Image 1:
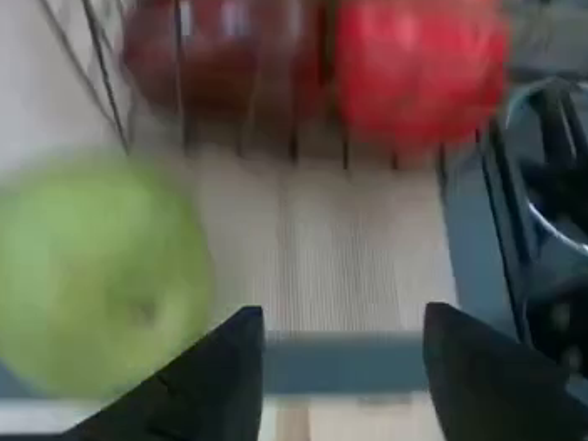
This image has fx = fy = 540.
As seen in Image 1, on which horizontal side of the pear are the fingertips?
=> right
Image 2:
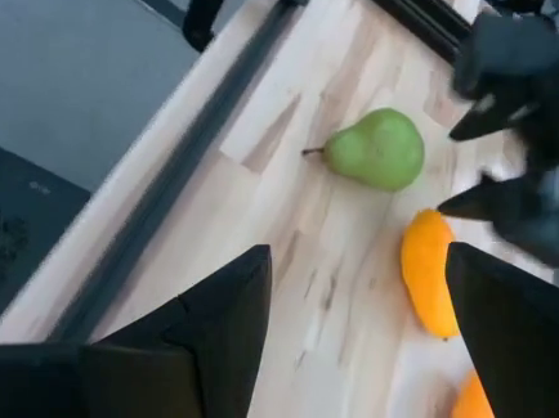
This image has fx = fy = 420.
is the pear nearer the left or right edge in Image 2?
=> right
